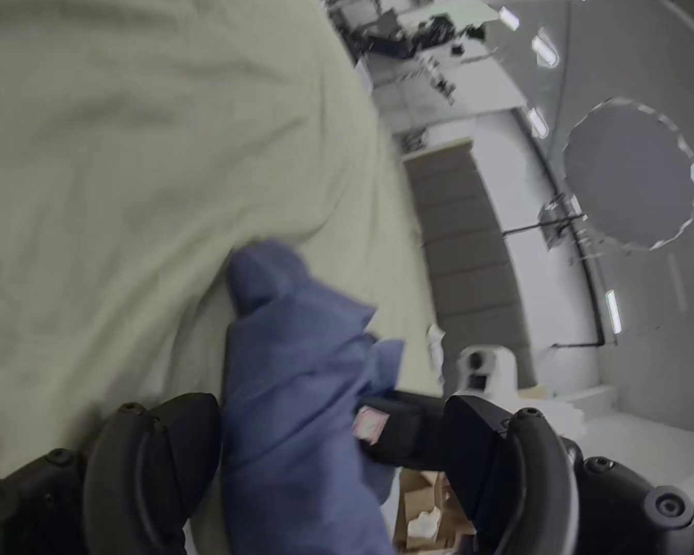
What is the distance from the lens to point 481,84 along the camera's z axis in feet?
7.924

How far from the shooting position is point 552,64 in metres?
1.767

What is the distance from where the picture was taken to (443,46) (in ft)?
6.026

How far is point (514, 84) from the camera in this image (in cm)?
210.2

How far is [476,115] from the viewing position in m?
2.503

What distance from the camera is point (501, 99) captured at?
87.56 inches

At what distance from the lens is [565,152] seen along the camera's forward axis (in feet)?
3.009

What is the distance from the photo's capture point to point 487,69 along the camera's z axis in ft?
7.742
